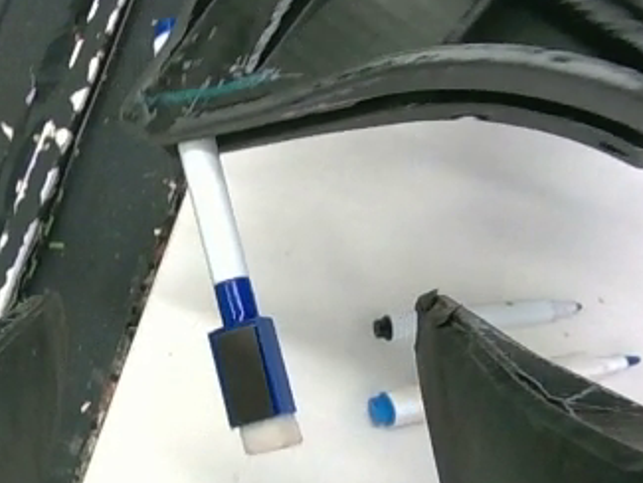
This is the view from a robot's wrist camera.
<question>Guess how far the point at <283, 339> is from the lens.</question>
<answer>11.4 in</answer>
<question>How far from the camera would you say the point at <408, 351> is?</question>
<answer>11.8 in</answer>
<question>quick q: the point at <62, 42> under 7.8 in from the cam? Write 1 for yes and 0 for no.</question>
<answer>0</answer>
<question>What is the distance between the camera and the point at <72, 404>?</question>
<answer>10.9 in</answer>
